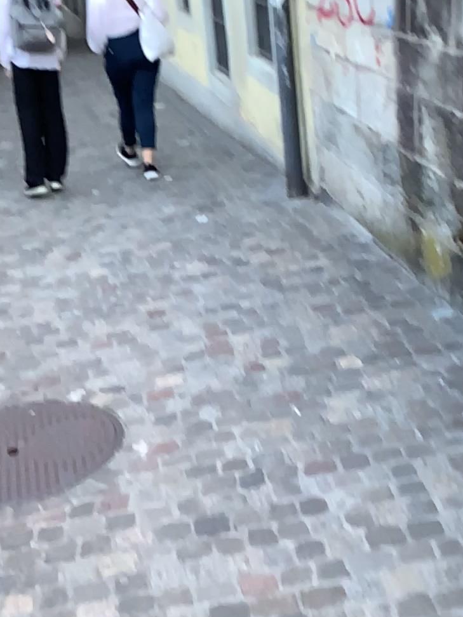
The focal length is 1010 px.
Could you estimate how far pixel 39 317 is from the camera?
4588 mm

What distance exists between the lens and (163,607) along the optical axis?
8.02 ft

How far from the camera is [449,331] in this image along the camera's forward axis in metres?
3.80

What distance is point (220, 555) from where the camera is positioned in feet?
8.63

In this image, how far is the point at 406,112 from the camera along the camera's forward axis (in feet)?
13.8

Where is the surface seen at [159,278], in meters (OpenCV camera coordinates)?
(-0.35, -0.14, 4.85)

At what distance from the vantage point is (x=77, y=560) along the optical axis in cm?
269

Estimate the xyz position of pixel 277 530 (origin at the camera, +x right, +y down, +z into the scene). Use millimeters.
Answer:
(123, 587, 2699)

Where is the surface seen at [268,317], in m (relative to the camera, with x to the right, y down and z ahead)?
(0.15, 0.04, 4.19)

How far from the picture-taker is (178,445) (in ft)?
10.7

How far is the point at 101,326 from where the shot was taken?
4.37 meters

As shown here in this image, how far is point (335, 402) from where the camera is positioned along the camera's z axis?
339 cm
